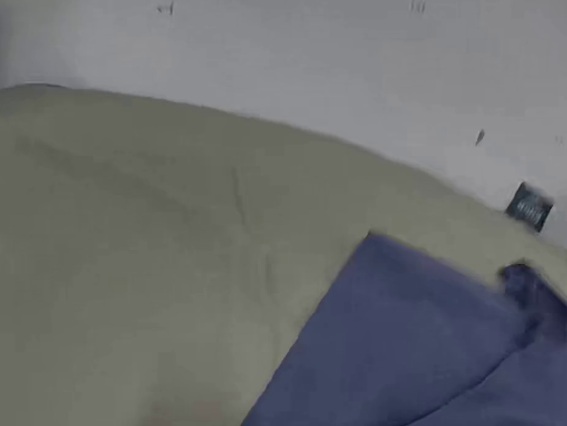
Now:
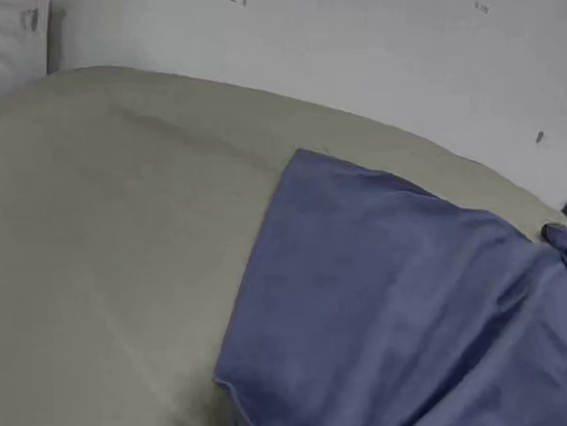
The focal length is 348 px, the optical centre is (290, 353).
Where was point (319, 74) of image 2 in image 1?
[246, 81]
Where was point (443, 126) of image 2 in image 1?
[378, 130]
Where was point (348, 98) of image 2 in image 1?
[277, 105]
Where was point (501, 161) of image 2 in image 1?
[440, 163]
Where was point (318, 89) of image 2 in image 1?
[246, 96]
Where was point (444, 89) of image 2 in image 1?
[379, 91]
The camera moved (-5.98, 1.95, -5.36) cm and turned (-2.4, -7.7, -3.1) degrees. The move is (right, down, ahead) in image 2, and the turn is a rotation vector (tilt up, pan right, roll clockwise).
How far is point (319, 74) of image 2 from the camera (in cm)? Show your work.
Match in image 1: (246, 81)
Lens distortion: too large to triangulate
Depth ≈ 77.9 cm
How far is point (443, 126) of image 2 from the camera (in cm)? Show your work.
Match in image 1: (378, 130)
Lens distortion: too large to triangulate
Depth ≈ 82.1 cm
